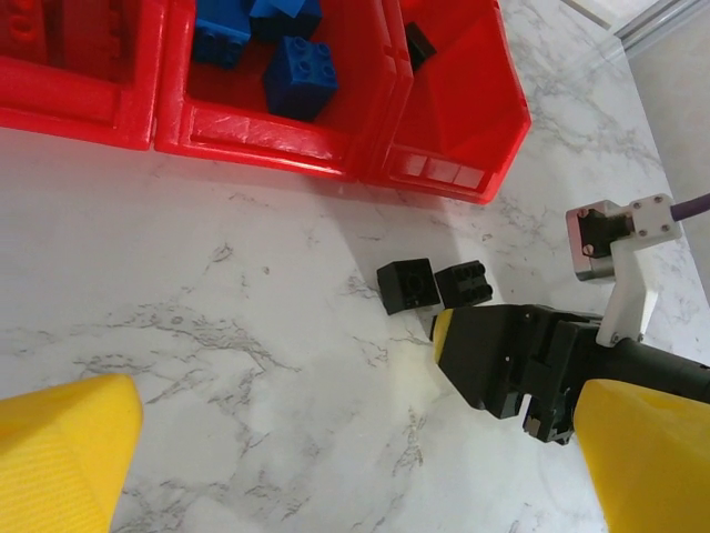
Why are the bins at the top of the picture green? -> They aren't green; the bins are red.
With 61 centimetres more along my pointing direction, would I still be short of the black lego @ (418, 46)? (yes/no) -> no
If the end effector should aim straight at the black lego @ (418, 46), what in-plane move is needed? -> right: 4.5 centimetres; up: 5.5 centimetres
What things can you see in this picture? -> Toy bricks, bins, robot grippers, a marbled surface
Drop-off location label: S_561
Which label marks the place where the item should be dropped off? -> S_561
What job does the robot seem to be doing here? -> It seems to be sorting toy bricks into bins by colour.
